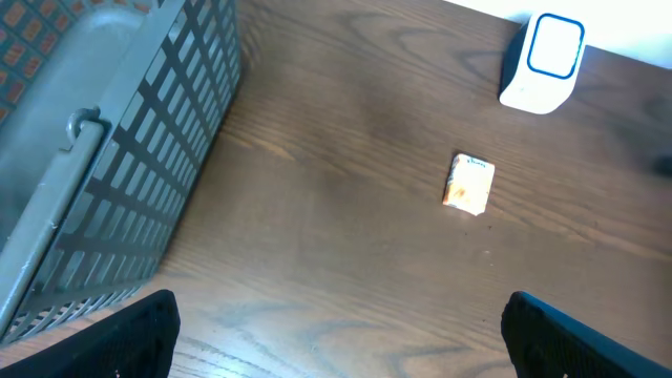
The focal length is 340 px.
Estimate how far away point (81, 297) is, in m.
0.246
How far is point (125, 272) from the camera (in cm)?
30.8
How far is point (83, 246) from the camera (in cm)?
22.2
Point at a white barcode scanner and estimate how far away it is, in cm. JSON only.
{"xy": [544, 53], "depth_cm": 47.9}
